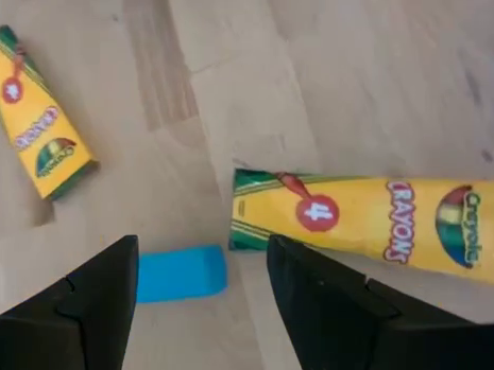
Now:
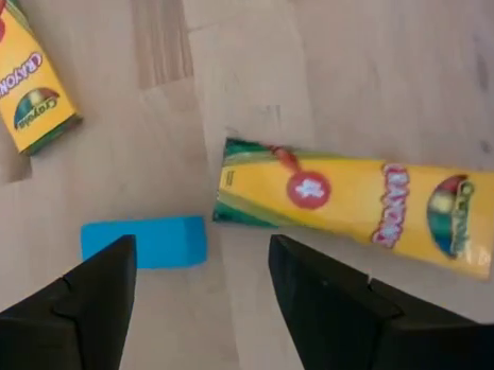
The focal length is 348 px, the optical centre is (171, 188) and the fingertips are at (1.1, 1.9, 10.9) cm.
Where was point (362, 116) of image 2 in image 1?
[363, 137]
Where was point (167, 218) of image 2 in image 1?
[185, 250]
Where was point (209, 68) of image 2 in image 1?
[212, 105]
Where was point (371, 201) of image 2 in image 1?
[379, 219]
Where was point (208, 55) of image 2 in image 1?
[210, 94]
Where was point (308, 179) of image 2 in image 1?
[316, 202]
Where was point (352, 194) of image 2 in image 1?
[360, 213]
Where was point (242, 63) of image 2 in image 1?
[243, 98]
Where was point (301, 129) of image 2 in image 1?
[305, 155]
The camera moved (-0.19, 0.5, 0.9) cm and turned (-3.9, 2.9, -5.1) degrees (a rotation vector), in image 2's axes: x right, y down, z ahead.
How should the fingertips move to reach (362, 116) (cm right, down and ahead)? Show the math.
In image 1: (363, 137)
Lens distortion: small
Without the rotation = (363, 137) rotated by (3.9, -2.9, 5.1) degrees = (347, 131)
Shift in x = 347 - 362 = -15 px
Pixels from centre = 347 - 171 = 176 px
Depth = (focal length * move right - pixels from centre * move ahead) / shift = (348 * (-0.19) - 176 * 0.9) / (-15) = (-66.12 - 158.4) / (-15) = -224.52 / (-15) = 15.0 cm
Right of the camera: about 8.4 cm
Down from the camera: about -3.2 cm
From the fingertips = (right, down, depth) - fingertips = (8.4, -3.2, 15.0) - (1.1, 1.9, 10.9) = (7.3, -5.1, 4.1) cm
Between the fingers? no
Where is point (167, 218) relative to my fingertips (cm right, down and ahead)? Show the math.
In image 1: (185, 250)
Lens distortion: small
Without the rotation = (185, 250) rotated by (3.9, -2.9, 5.1) degrees = (163, 226)
Shift in y = 226 - 218 = 8 px, too small to triangulate
Depth by eye: about 15.6 cm
Right of the camera = (x - centre x) * depth / focal length = (167 - 171) * 15.6 / 348 = -0.2 cm
Down from the camera = (y - centre y) * depth / focal length = (218 - 188) * 15.6 / 348 = 1.3 cm
From the fingertips = (right, down, depth) - fingertips = (-0.2, 1.3, 15.6) - (1.1, 1.9, 10.9) = (-1.3, -0.6, 4.7) cm
Between the fingers? no
